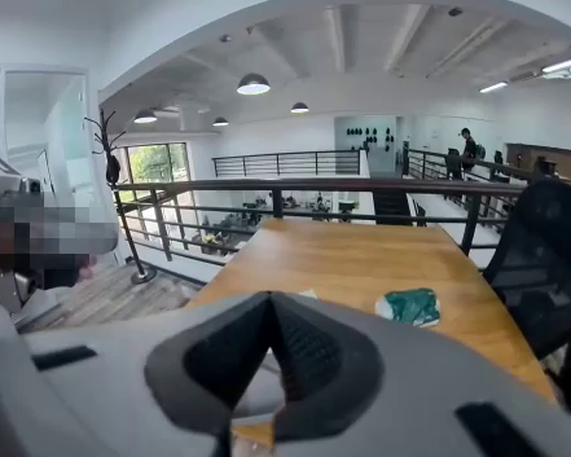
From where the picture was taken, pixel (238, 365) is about 0.09 m away.
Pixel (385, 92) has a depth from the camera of 4.75 m.
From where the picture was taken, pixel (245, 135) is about 6.50 m away.
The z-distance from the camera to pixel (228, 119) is 6.01 m.
